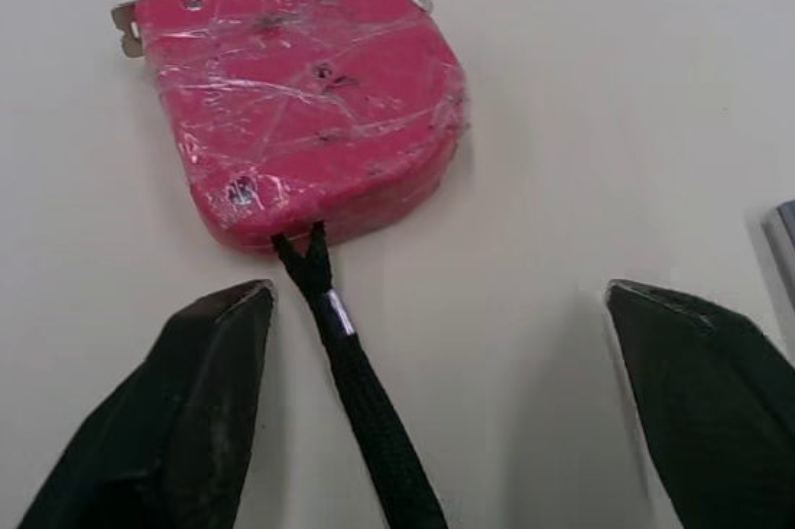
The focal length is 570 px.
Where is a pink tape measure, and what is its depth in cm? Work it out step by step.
Location: (307, 99)
Edges: (172, 132), (464, 82)
Apparent span = sqrt((464 - 172)**2 + (132 - 82)**2) = 296 px
Real span ~ 5.5 cm
Depth = focal length * real span / apparent span = 570 * 5.5 / 296 = 10.6 cm
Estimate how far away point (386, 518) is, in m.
0.088
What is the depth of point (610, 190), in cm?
11.9
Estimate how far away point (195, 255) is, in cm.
10.7
